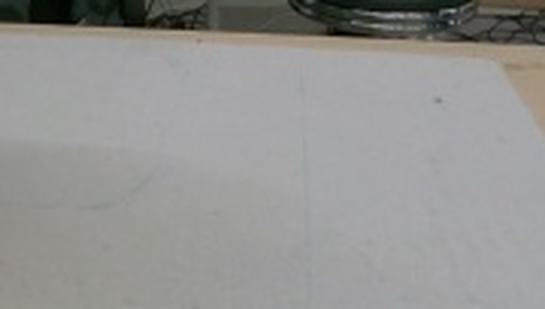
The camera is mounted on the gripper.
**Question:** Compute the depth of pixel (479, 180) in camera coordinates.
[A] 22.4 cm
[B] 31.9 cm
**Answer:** [B]

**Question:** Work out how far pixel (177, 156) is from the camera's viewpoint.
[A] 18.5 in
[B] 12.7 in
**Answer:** [B]

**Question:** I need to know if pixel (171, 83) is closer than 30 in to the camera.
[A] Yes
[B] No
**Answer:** [A]

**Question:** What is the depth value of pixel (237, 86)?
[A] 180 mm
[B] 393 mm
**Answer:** [B]

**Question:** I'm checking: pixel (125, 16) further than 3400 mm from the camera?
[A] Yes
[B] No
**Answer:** [B]

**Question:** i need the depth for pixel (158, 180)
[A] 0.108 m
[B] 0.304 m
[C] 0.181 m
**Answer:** [B]

